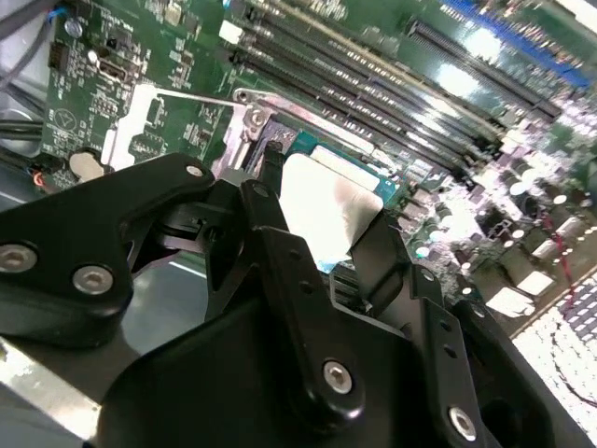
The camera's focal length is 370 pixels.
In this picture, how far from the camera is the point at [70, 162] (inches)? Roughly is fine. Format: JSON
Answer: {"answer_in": 8}
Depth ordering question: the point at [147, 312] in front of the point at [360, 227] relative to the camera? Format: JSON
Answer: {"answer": false}
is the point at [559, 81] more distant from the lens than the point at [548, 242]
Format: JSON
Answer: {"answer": false}
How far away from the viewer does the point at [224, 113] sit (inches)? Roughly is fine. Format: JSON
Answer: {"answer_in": 8}
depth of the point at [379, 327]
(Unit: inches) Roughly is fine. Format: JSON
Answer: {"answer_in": 4}
